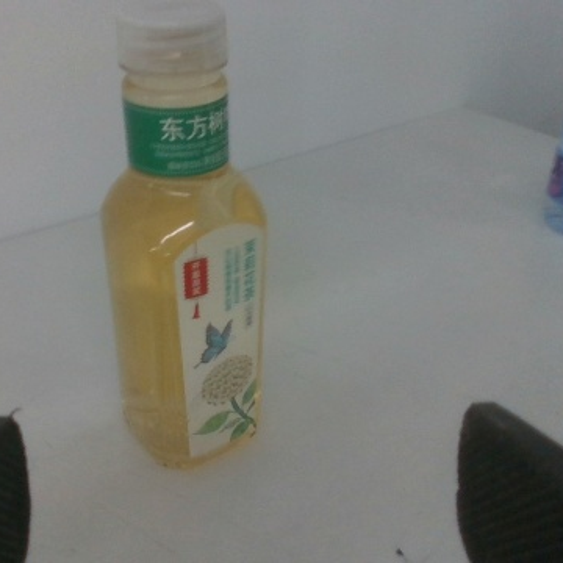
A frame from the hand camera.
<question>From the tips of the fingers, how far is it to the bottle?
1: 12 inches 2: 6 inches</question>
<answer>2</answer>
